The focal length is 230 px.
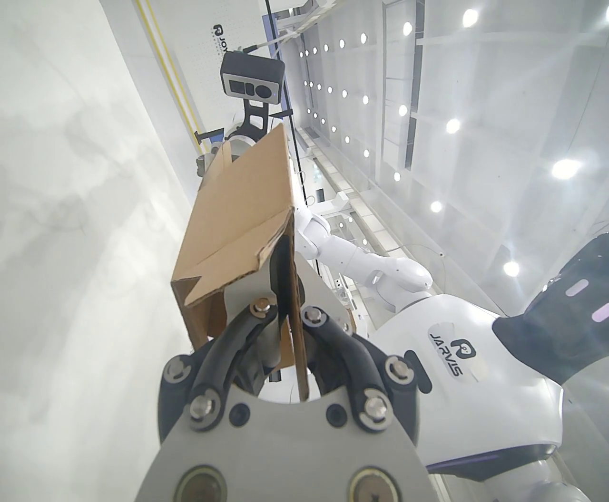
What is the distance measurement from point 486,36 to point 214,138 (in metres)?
3.76

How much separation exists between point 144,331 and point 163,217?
23.6cm

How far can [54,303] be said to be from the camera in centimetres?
21.0

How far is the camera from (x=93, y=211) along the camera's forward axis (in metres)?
0.28

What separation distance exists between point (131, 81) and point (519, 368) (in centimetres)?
85.4

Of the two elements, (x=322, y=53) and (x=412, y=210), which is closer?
(x=412, y=210)

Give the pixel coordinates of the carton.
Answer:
[238,214]

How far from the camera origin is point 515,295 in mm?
3380

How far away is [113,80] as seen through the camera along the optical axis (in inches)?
14.67

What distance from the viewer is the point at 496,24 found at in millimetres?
2432

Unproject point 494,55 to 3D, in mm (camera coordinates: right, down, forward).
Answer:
(2632, -2589, 2614)

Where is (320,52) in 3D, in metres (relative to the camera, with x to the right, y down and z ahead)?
(0.798, -5.489, 5.898)

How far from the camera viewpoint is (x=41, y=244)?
20.9 centimetres

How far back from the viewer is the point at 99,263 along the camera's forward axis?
0.28 meters

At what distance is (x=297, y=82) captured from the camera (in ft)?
20.83

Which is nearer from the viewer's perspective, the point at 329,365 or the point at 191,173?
the point at 329,365

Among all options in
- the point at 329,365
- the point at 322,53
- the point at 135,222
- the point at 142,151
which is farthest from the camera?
the point at 322,53

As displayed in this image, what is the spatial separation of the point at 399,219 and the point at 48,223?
594.6 cm
